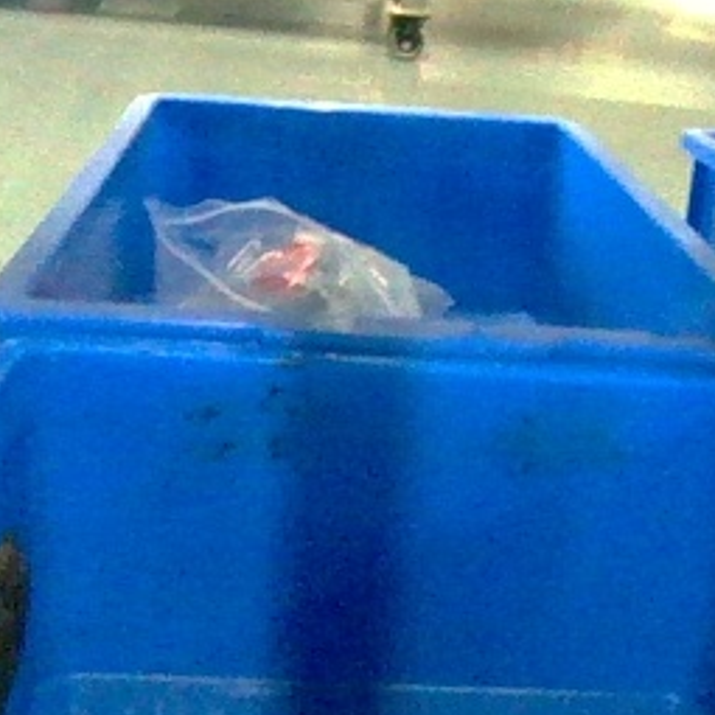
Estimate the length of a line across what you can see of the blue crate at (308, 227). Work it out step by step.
True size ~ 34.8 cm
Endpoints: (51, 214), (706, 249)
Size in pixels = sqrt((706 - 51)**2 + (249 - 214)**2) = 656 px
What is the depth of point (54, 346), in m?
0.44
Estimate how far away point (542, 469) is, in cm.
46.0
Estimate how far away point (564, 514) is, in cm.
46.8
